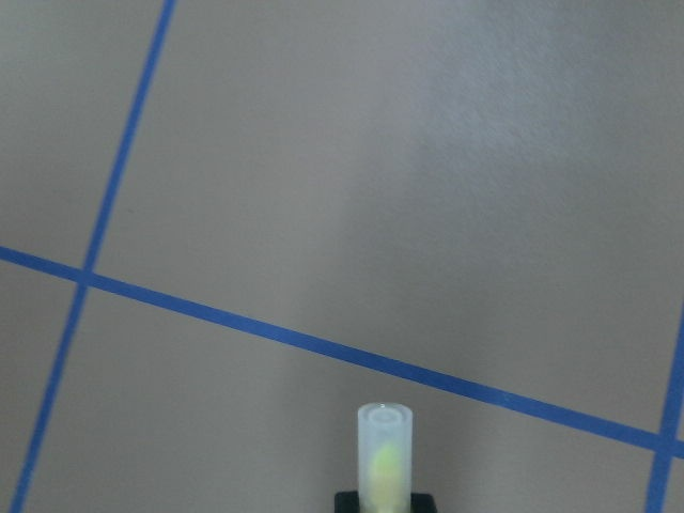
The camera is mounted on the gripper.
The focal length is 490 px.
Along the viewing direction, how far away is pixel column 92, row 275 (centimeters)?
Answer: approx. 34.7 centimeters
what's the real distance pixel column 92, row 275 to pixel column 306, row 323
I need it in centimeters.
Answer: approx. 15.8 centimeters
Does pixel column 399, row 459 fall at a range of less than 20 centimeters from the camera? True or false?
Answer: true
